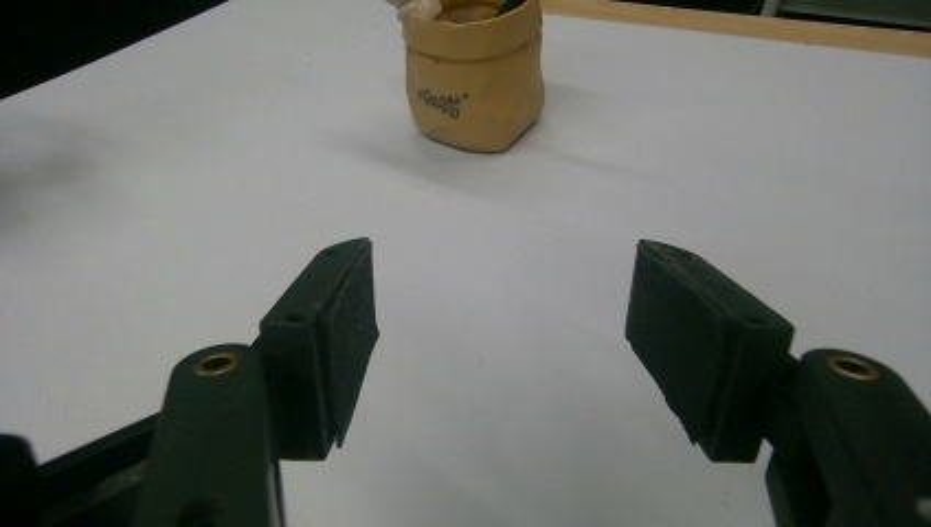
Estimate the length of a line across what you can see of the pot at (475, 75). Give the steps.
Real span ~ 7.7 cm
Opposite edges: (407, 76), (541, 76)
Span in the image = 541 - 407 = 134 px
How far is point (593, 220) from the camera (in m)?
0.24
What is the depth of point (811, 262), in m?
0.20
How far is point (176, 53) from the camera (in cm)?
47.9
